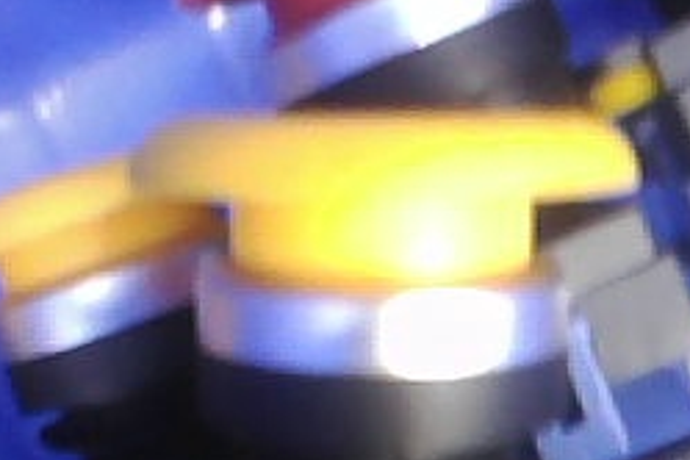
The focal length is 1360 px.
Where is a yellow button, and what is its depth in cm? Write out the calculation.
Location: (345, 198)
Endpoints: (385, 115), (385, 286)
Size in the image = 286 - 115 = 171 px
True size: about 1.2 cm
Depth = focal length * true size / size in the image = 1360 * 1.2 / 171 = 9.5 cm
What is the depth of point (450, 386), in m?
0.095
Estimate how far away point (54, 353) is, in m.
0.129
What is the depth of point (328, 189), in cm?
9.1
